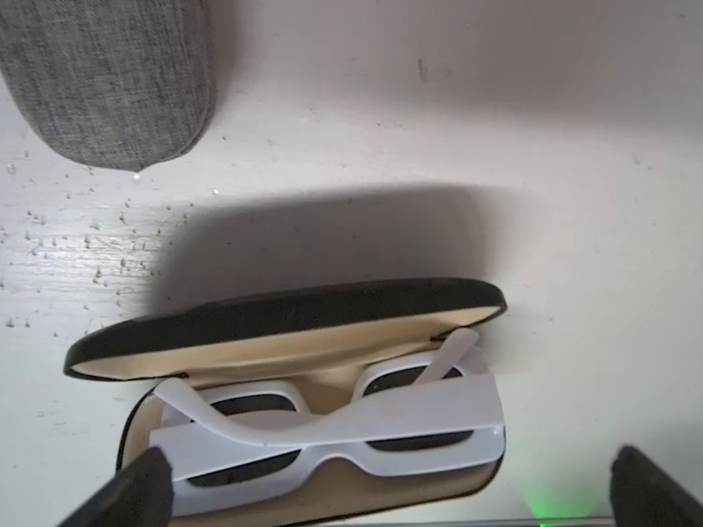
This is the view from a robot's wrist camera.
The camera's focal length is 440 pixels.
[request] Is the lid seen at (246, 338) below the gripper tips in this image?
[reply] no
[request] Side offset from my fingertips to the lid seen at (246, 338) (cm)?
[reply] left 4.9
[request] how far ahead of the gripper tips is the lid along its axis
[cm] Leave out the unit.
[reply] 5.7
